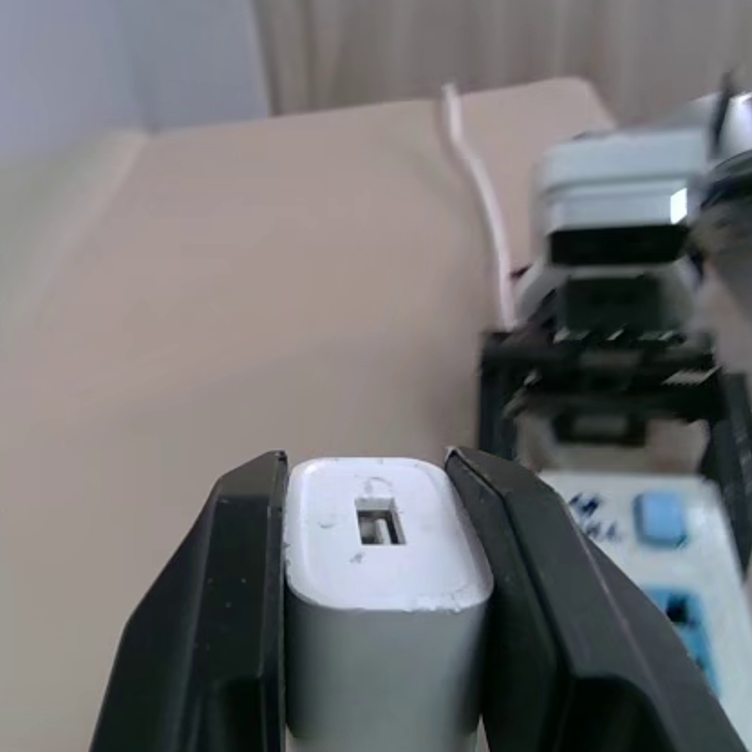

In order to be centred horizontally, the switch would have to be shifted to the left.
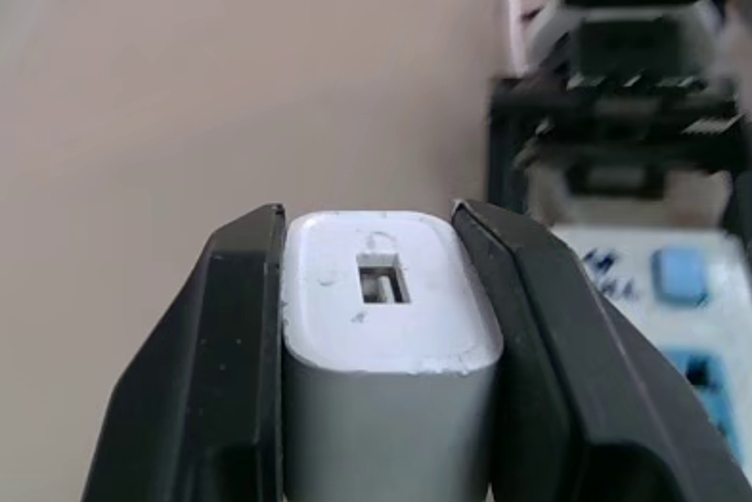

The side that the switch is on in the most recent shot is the right.
